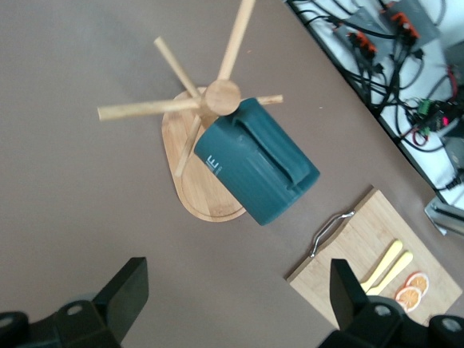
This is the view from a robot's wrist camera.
Is the sign of range_to(the teal cup at (245, 148)) minus range_to(the wooden mug tree at (200, 198)) negative or positive?
a: positive b: negative

b

If a ripple spread out evenly in all directions from the camera, which object would it pass first, the teal cup at (245, 148) or the wooden mug tree at (200, 198)?
a: the wooden mug tree b: the teal cup

b

